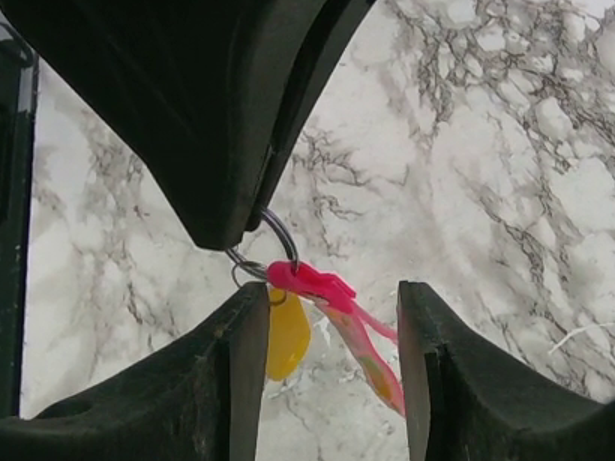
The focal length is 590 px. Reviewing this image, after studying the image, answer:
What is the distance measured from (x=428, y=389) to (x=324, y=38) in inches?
2.62

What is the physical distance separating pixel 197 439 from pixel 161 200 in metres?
0.345

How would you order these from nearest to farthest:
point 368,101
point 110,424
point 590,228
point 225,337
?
point 110,424 < point 225,337 < point 590,228 < point 368,101

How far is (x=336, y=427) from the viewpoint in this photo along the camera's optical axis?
30.7cm

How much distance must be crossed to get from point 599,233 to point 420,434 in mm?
288

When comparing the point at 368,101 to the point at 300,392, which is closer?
the point at 300,392

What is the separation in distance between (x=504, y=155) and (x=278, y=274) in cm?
27.0

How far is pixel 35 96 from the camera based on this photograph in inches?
19.38

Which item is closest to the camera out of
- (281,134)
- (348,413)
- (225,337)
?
(225,337)

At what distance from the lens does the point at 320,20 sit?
0.354ft

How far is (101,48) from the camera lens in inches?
4.88

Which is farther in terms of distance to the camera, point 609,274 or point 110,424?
point 609,274

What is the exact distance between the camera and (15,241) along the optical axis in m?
0.411

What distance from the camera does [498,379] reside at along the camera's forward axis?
83 mm

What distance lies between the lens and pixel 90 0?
0.364ft

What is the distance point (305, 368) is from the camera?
32.7 centimetres

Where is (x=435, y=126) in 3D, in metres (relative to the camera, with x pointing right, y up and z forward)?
(0.090, 0.073, 0.407)

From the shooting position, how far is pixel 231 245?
6.15 inches

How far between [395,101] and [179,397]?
375 millimetres

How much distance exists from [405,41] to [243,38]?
1.300 feet

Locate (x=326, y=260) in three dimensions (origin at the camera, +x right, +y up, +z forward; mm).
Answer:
(12, -18, 363)

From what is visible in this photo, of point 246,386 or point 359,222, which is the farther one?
point 359,222

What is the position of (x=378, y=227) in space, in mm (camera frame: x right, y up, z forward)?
(45, 2, 370)
